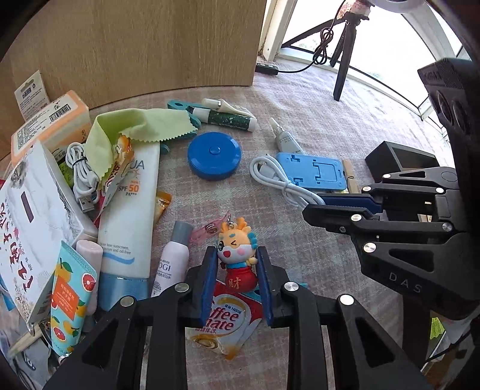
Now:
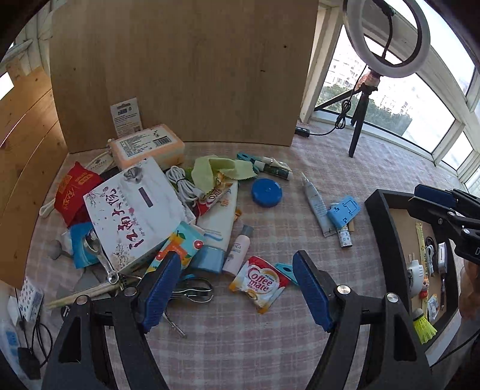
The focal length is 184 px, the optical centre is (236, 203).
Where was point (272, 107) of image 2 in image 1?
[220, 37]
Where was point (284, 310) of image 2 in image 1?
[263, 350]
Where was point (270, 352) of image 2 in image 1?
out of view
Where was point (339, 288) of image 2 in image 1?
on the gripper
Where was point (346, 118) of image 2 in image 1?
[323, 60]
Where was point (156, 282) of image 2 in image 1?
on the gripper
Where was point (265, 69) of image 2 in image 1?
out of view
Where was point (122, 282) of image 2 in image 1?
[44, 331]
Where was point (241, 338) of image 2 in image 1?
out of view
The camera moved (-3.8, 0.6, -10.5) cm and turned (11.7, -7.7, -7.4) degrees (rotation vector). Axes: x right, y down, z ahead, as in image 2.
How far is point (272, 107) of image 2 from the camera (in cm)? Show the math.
Match in image 1: (220, 37)
Lens distortion: too large to triangulate
Estimated depth ≈ 30.5 cm
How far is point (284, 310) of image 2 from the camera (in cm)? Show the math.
Match in image 1: (263, 350)
Lens distortion: too large to triangulate
Estimated depth ≈ 18.2 cm
